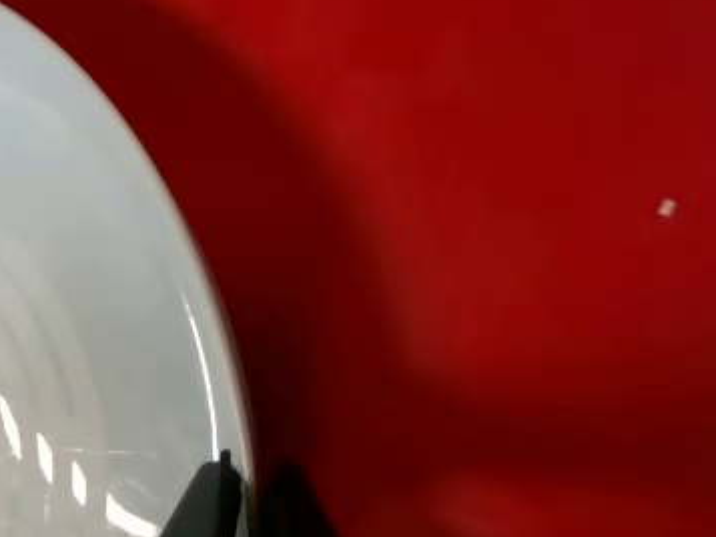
### What's the depth to the point at (273, 55)?
0.107 m.

### How far off is the point at (604, 51) from whoever took this picture?
0.094 m.

### Next, the distance between the point at (604, 381) and the point at (35, 115).
0.101 m.

### dist the point at (187, 63) to the point at (604, 51)?
0.066 m.

### The point at (532, 409) from the point at (237, 65), distance?
0.072 m.

### Estimate depth: the point at (532, 409).
0.101 m.

